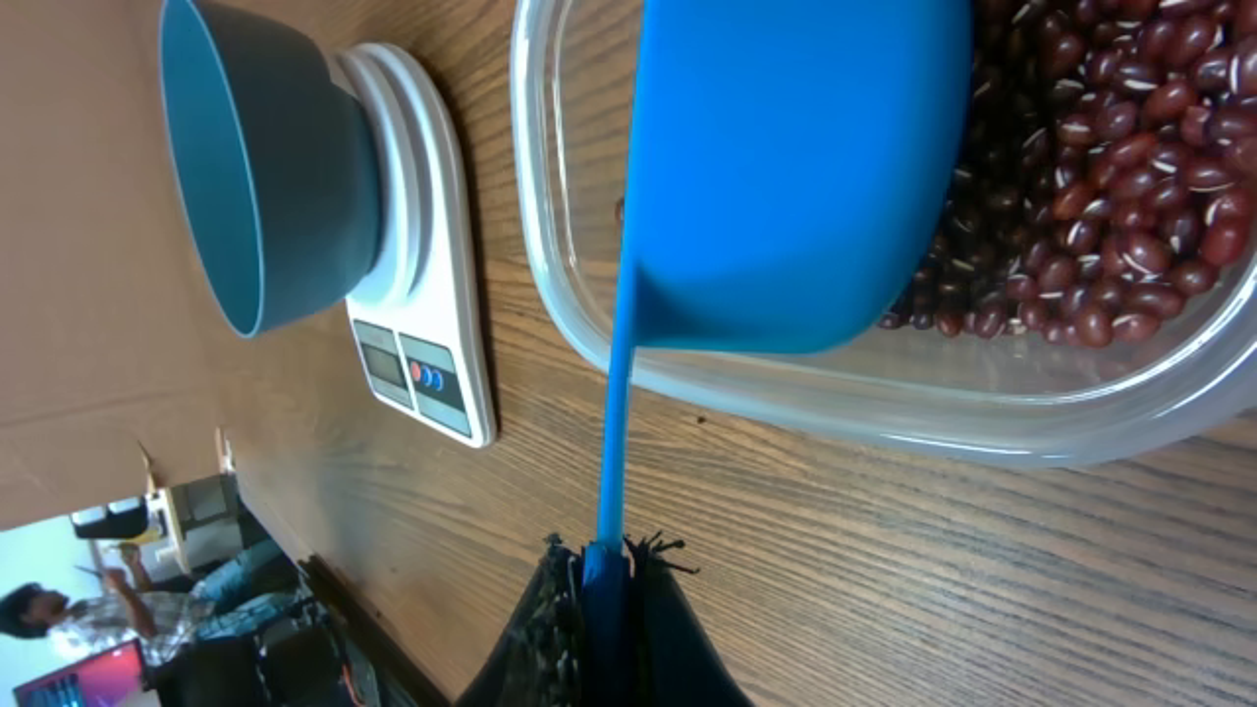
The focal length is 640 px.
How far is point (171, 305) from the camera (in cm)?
98.7
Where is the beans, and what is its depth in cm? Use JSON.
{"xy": [1100, 197], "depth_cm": 11.5}
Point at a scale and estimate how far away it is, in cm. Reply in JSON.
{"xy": [423, 295], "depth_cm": 35.3}
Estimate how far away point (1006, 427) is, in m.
0.102
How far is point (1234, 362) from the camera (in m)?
0.080
